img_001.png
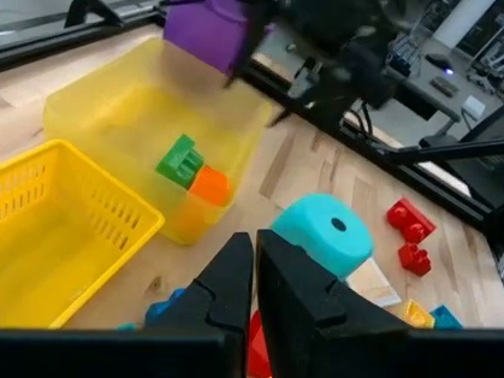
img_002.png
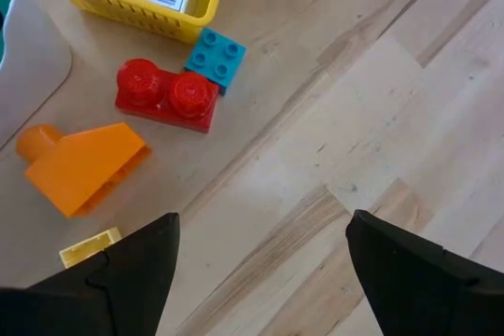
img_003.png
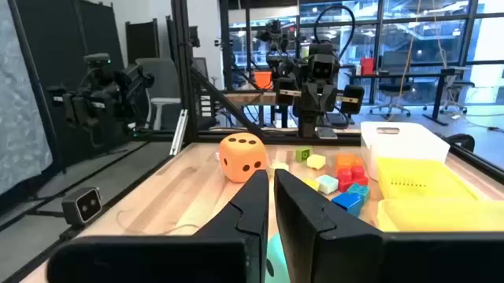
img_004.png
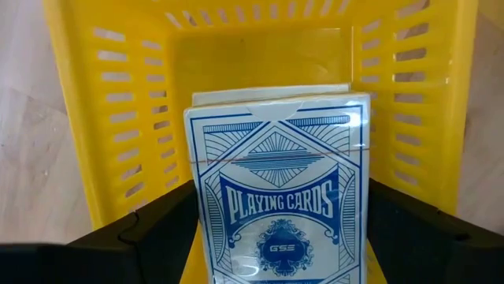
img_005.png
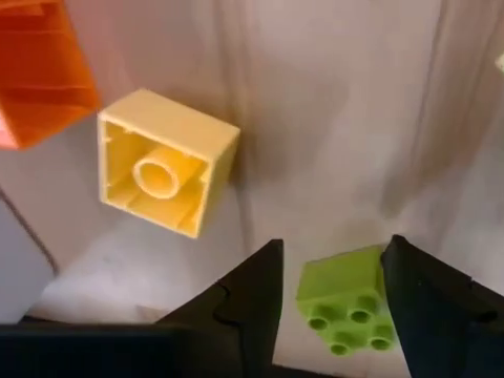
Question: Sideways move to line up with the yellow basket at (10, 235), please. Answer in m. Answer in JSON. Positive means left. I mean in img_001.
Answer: {"left_m": 0.173}

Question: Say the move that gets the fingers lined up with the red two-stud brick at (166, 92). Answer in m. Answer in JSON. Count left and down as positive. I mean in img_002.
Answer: {"left_m": 0.053, "down_m": -0.037}

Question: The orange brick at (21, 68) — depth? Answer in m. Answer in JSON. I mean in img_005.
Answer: {"answer_m": 0.085}

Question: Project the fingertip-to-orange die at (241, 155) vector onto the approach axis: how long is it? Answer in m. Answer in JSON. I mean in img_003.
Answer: {"answer_m": 0.374}

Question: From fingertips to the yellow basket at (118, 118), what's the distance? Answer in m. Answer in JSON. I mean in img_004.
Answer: {"answer_m": 0.068}

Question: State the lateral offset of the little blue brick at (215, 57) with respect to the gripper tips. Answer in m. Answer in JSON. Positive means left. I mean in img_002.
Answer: {"left_m": 0.024}

